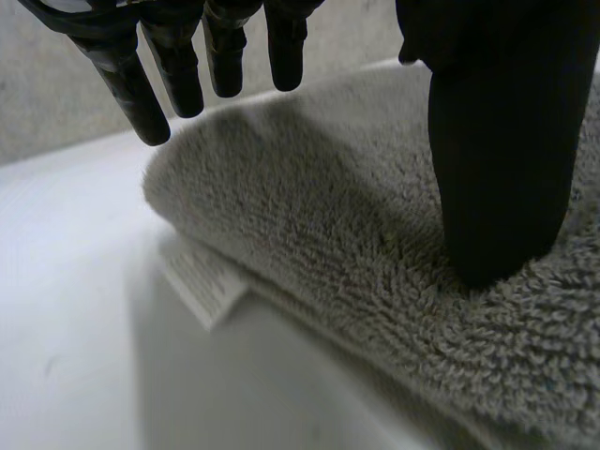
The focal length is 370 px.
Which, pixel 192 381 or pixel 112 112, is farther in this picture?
pixel 112 112

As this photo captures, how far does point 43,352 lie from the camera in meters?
0.282

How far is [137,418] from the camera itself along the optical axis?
0.797 ft

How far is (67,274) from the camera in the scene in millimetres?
342

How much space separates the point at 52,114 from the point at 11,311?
34.8 cm

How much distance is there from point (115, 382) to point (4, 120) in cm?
46.1

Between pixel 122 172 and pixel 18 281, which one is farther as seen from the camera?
pixel 122 172

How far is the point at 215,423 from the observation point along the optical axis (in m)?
0.239

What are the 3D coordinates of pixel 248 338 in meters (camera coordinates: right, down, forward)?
(-0.040, 0.086, 0.286)

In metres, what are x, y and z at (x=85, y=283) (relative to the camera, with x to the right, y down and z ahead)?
(-0.196, 0.051, 0.333)

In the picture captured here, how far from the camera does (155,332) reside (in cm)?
29.3

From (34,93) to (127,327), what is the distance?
0.424m

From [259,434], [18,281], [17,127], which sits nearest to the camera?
[259,434]

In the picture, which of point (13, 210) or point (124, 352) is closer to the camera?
point (124, 352)

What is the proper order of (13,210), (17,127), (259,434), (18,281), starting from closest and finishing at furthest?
(259,434)
(18,281)
(13,210)
(17,127)

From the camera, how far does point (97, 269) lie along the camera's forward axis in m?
0.345

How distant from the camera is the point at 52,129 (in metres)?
0.543

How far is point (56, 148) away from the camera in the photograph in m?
0.551

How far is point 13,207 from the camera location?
42.7 cm

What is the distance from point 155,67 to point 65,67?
0.401 feet

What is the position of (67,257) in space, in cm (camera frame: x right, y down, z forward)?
(-22.9, 2.9, 35.8)

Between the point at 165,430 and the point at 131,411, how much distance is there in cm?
3.0

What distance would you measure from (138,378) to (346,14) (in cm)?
69.6
